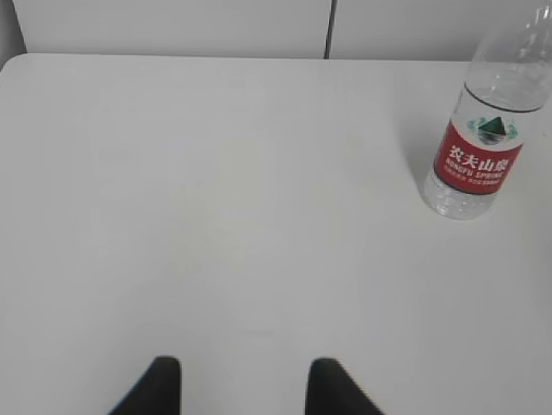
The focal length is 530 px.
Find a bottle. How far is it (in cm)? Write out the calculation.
Pixel: (513, 70)
Edge pixels: (464, 87), (534, 122)
Span in pixels = sqrt((534 - 464)^2 + (122 - 87)^2) = 78 px
Actual span: about 5.9 cm
Depth = focal length * actual span / span in pixels = 530 * 5.9 / 78 = 40.1 cm
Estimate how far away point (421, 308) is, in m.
0.43
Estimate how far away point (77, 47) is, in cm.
71.2
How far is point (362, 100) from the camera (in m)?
0.64
